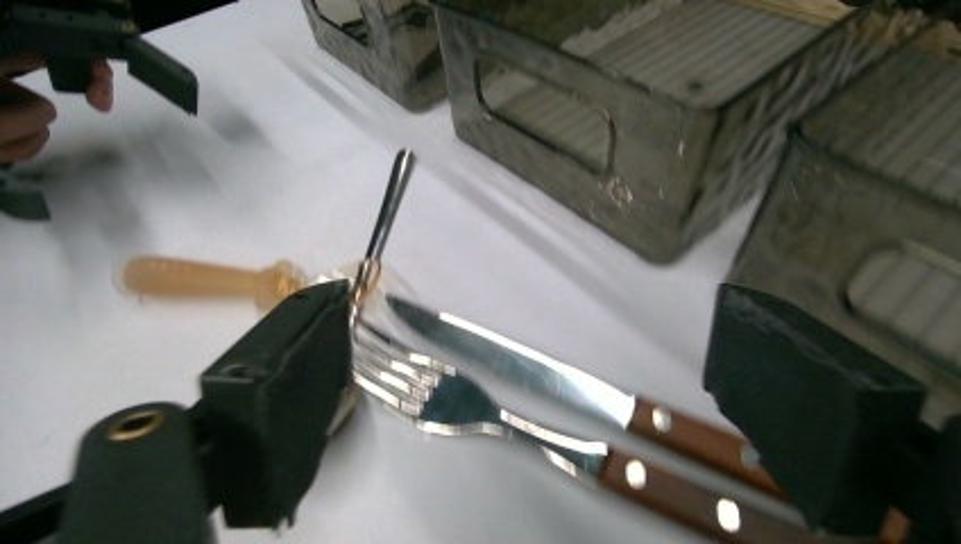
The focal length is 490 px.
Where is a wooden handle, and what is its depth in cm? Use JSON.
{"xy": [694, 438], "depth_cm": 15.3}
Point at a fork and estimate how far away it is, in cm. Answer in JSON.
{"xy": [438, 400], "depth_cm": 18.0}
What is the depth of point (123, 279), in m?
0.223
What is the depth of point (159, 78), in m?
0.266
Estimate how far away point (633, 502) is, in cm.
14.8
